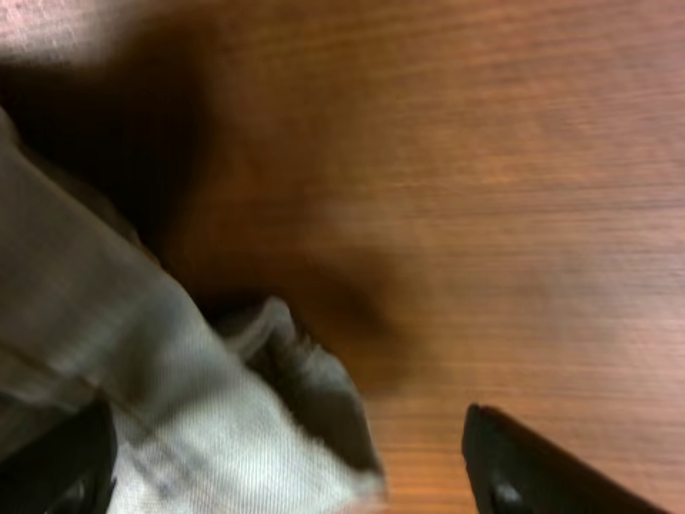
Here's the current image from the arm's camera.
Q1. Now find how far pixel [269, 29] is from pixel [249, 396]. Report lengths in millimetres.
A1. around 88 millimetres

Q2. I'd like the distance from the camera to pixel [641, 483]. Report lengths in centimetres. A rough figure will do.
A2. around 13 centimetres

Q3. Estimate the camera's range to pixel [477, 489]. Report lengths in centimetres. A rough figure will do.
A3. around 9 centimetres

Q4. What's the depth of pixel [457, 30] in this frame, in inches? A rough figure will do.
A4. around 4 inches

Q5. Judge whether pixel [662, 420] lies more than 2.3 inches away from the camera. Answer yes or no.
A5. yes

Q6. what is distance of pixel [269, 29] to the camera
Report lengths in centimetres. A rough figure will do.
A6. around 9 centimetres

